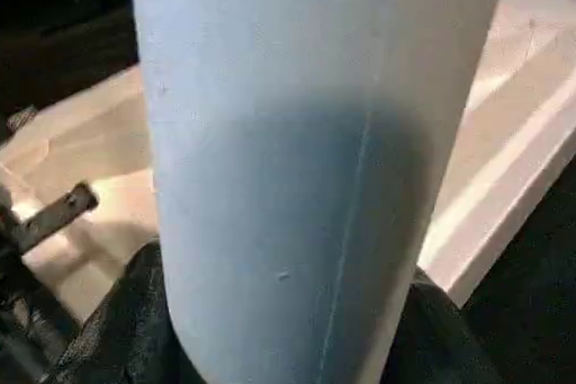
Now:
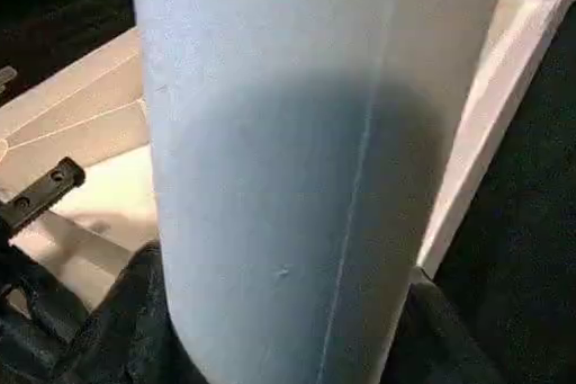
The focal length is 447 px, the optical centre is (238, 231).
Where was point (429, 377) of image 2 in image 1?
on the gripper
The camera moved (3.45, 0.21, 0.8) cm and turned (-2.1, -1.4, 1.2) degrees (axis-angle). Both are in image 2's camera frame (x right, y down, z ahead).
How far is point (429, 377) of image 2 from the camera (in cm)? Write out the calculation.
Match in image 1: it moves with the camera, so can't triangulate
Depth by eye ≈ 6.6 cm
